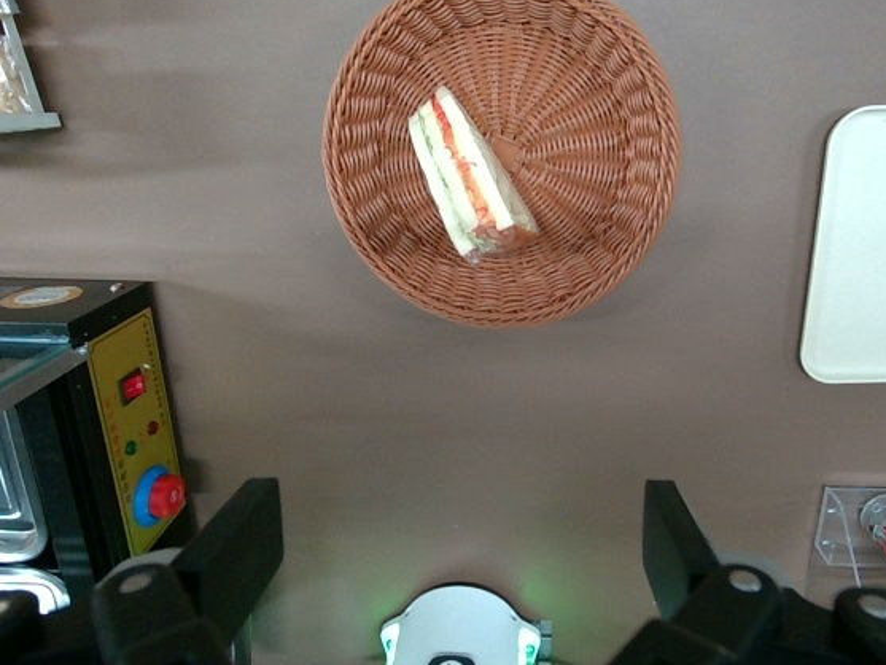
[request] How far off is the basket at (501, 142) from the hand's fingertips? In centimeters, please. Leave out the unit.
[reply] 42.0
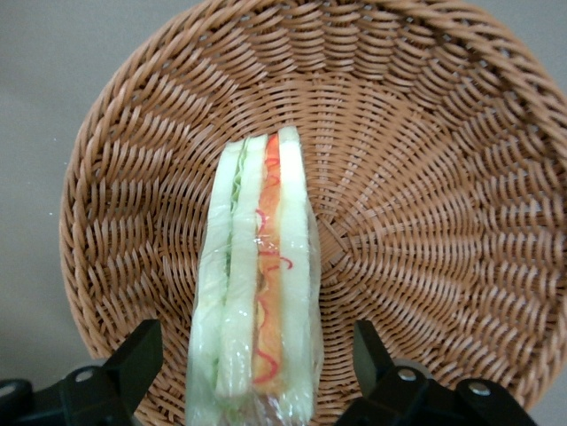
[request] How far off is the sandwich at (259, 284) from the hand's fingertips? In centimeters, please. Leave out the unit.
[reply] 3.1
